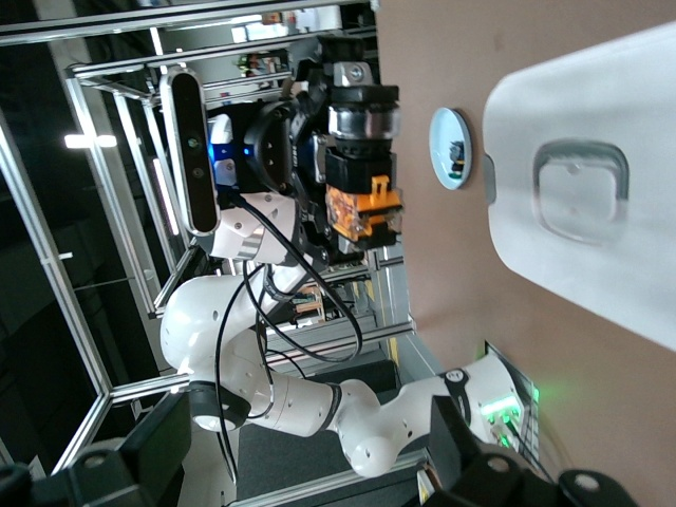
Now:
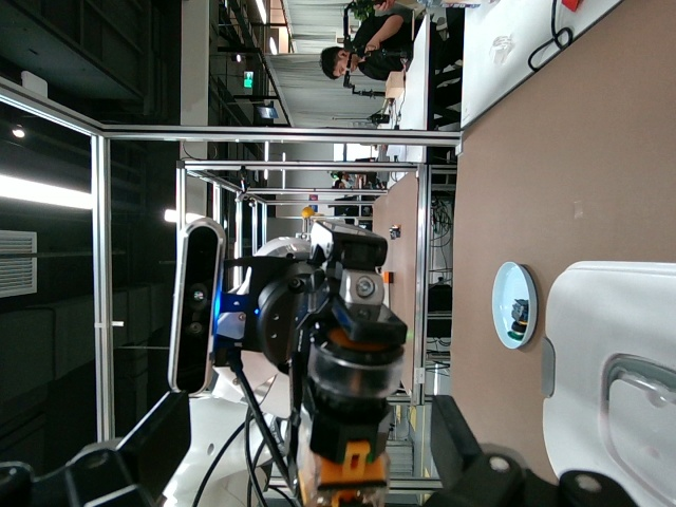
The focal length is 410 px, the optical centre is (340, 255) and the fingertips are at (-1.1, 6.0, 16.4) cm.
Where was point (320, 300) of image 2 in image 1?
[315, 102]
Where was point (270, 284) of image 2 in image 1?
[250, 128]
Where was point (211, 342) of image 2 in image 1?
[214, 184]
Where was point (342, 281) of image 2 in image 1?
[335, 74]
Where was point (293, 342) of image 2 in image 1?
[291, 161]
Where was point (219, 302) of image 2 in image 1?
[212, 148]
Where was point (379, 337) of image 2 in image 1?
[380, 95]
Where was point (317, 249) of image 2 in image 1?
[300, 66]
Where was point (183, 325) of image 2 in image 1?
[186, 172]
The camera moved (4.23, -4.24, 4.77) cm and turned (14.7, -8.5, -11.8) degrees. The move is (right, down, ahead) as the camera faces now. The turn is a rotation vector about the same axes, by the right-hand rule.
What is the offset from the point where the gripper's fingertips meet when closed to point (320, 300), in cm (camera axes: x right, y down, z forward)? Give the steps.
Match in image 1: (315, 102)
Lens distortion: small
Corrected for the turn = (315, 102) rotated by (-14.7, 8.5, 11.8) degrees = (395, 217)
Shift in y = 217 - 300 = -83 px
Pixels from centre = 217 - 255 = -38 px
Depth = (focal length * move down - pixels from centre * move ahead) / shift = (410 * (-4.24) - (-38) * 4.77) / (-83) = (-1738.4 - (-181.26)) / (-83) = -1557.14 / (-83) = 18.8 cm
Right of the camera = (x - centre x) * depth / focal length = (320 - 340) * 18.8 / 410 = -0.9 cm
Down from the camera = (y - centre y) * depth / focal length = (300 - 255) * 18.8 / 410 = 2.1 cm
Offset = (right, down, depth) - fingertips = (-0.9, 2.1, 18.8) - (-1.1, 6.0, 16.4) = (0.2, -3.9, 2.4) cm
Between the fingers? no
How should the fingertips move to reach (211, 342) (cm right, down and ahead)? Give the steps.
Match in image 1: (214, 184)
Lens distortion: small
Corrected for the turn = (214, 184) rotated by (-14.7, 8.5, 11.8) degrees = (285, 273)
Shift in x = 285 - 211 = 74 px
Pixels from centre = 285 - 340 = -55 px
Depth = (focal length * move right - pixels from centre * move ahead) / shift = (410 * 4.23 - (-55) * 4.77) / 74 = (1734.3 - (-262.35)) / 74 = 1996.65 / 74 = 27.0 cm
Right of the camera = (x - centre x) * depth / focal length = (211 - 340) * 27.0 / 410 = -8.5 cm
Down from the camera = (y - centre y) * depth / focal length = (342 - 255) * 27.0 / 410 = 5.7 cm
Offset = (right, down, depth) - fingertips = (-8.5, 5.7, 27.0) - (-1.1, 6.0, 16.4) = (-7.4, -0.3, 10.6) cm
Between the fingers? no
